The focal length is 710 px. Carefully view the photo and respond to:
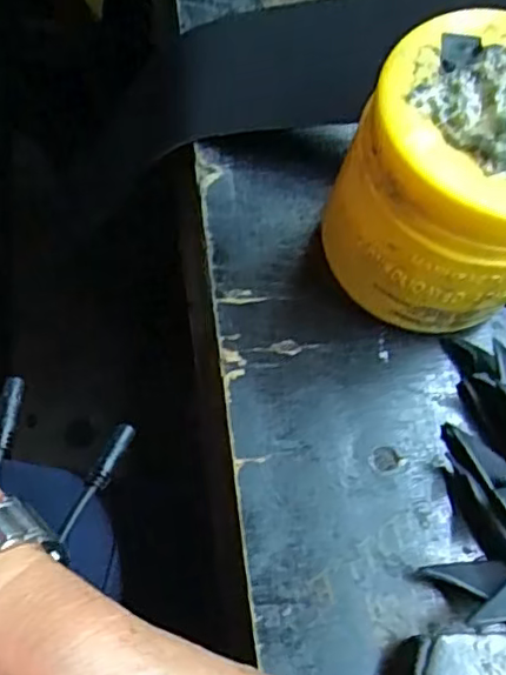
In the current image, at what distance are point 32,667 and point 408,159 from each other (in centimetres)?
20.2

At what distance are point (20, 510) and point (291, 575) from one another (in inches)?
4.64

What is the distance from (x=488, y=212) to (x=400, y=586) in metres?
0.15

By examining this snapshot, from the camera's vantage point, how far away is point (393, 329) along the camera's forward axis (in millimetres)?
331

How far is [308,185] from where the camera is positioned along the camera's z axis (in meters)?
0.36

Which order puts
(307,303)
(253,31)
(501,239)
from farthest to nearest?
1. (253,31)
2. (307,303)
3. (501,239)

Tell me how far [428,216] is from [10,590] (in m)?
0.19

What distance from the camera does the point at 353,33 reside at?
1.254 feet

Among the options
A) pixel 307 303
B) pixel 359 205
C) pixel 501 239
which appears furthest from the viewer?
pixel 307 303

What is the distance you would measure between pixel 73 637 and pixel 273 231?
221mm

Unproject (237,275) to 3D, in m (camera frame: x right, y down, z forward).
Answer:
(-0.007, -0.027, 0.331)

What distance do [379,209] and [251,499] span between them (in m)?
0.12

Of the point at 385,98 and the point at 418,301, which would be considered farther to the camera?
the point at 418,301

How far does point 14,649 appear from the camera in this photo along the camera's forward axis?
0.18 meters

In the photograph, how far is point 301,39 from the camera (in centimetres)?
38.5

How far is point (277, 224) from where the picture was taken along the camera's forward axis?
0.35m

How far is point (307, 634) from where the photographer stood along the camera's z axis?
27.1cm

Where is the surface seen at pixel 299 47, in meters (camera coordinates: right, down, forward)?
(0.023, -0.147, 0.390)

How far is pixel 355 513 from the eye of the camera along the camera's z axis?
295mm

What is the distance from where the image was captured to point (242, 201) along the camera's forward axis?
0.35 meters

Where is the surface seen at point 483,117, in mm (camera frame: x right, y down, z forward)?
(79, -75, 261)

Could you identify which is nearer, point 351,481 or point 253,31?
point 351,481
